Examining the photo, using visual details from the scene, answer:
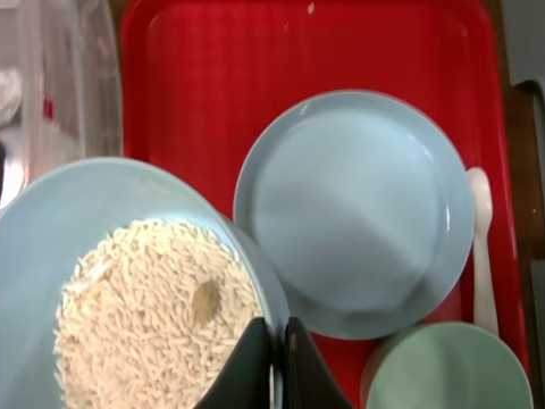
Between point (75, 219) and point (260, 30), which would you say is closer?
point (75, 219)

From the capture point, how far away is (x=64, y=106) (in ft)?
0.756

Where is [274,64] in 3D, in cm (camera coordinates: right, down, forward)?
(0.2, -11.4, 29.8)

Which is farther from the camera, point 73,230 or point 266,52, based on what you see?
point 266,52

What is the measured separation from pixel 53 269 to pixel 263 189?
0.551 feet

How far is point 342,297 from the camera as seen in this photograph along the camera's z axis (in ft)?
0.927

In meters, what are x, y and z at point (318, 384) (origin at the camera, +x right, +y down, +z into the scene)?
(0.008, 0.030, 0.061)

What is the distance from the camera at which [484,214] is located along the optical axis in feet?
0.968

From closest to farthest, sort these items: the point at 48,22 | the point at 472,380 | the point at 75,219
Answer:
the point at 75,219 → the point at 48,22 → the point at 472,380

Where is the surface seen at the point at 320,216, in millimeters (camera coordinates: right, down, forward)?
(38, 9, 289)

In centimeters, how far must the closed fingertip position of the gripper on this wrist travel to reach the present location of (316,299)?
19.1

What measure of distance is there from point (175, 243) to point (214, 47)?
0.213m

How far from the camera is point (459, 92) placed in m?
0.311

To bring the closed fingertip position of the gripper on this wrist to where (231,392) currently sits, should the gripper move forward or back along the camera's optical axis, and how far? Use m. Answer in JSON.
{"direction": "back", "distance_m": 0.036}

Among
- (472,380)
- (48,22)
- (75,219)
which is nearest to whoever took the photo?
(75,219)

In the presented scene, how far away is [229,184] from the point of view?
288mm

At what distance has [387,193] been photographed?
0.295m

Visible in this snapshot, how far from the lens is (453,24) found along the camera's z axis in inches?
12.43

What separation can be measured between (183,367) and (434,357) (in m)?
0.232

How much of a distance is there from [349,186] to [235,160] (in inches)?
3.63

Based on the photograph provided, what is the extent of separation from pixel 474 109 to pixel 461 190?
7.6 cm

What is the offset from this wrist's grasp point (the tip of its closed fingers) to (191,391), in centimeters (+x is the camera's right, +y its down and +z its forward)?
(-2.8, 2.8, 2.7)

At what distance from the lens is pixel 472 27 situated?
0.311m

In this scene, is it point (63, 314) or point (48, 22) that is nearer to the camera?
point (63, 314)

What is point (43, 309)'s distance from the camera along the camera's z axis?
139 mm

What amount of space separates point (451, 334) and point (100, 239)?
243 millimetres

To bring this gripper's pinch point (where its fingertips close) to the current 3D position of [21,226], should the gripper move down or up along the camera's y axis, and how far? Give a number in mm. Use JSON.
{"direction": "up", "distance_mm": 26}
